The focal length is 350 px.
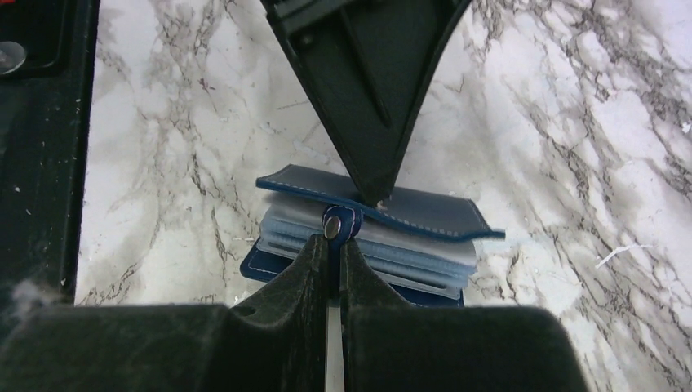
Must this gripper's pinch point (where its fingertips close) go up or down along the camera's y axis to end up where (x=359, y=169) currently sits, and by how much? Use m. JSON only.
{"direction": "up", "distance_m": 0.031}

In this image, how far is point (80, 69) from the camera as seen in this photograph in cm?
24.9

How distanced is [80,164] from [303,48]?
0.182 metres

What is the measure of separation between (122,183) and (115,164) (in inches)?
0.59

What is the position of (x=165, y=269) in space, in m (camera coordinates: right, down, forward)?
(-0.101, 0.040, 0.195)

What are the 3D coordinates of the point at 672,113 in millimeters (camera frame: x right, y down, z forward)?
(230, -60, 248)

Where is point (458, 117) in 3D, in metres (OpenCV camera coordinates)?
(0.075, -0.055, 0.240)

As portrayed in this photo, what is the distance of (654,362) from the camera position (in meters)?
0.183

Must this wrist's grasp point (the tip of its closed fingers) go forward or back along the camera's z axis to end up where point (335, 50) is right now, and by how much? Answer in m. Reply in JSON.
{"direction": "back", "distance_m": 0.019}

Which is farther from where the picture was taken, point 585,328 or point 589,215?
point 589,215

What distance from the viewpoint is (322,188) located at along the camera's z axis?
142 mm

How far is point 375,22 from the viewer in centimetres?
12.8

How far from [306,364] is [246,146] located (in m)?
0.175

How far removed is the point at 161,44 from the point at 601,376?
13.65 inches

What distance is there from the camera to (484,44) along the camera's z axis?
0.876ft

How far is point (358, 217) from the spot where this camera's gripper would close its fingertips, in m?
0.017

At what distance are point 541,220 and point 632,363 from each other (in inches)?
3.33

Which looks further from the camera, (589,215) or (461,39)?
(461,39)

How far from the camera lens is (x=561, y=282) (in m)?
0.198

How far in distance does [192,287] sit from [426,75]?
0.159 meters

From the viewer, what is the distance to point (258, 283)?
7.62 inches

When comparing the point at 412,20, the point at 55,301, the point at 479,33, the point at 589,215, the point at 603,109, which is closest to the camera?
the point at 412,20

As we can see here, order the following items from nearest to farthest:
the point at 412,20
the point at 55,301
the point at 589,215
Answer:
the point at 412,20 < the point at 55,301 < the point at 589,215

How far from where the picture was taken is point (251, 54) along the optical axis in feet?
0.842

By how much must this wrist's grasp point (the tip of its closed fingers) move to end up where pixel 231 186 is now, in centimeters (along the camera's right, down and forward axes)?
(-6.6, -2.6, 6.6)

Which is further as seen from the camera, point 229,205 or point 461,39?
point 461,39

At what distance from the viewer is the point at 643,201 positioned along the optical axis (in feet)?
0.722
